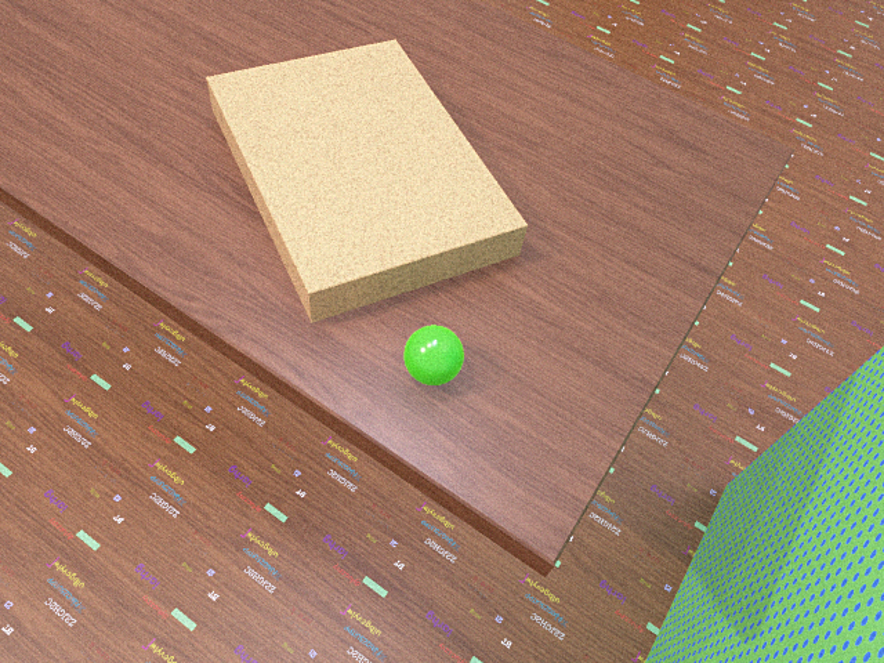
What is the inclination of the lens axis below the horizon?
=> 55 deg
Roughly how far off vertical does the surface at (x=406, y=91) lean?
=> 90 deg
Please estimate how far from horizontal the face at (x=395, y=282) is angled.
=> 90 deg
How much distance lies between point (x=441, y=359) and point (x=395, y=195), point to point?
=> 15.6 centimetres
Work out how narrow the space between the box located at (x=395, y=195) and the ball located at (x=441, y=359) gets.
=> 5.1 centimetres
